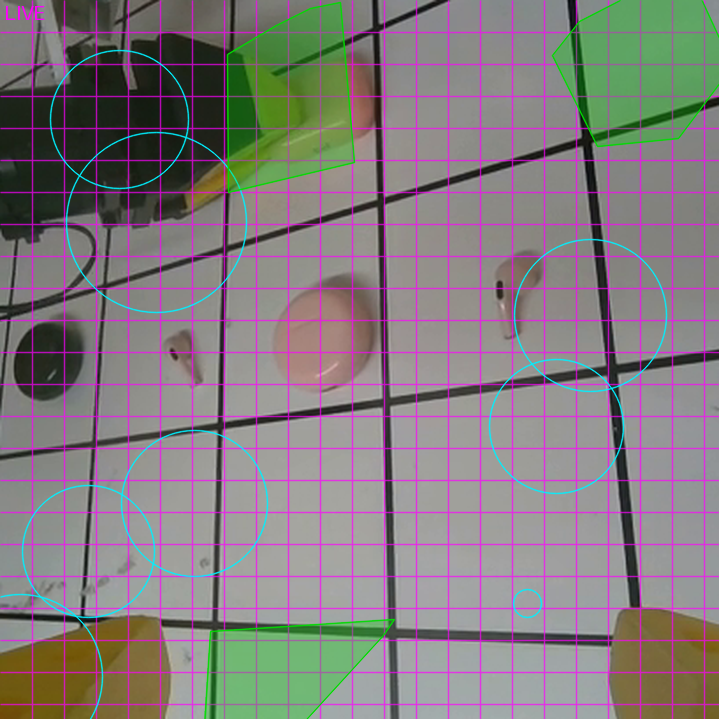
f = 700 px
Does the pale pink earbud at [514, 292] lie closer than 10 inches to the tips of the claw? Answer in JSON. {"value": true}
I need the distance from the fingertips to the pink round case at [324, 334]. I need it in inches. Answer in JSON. {"value_in": 9.2}
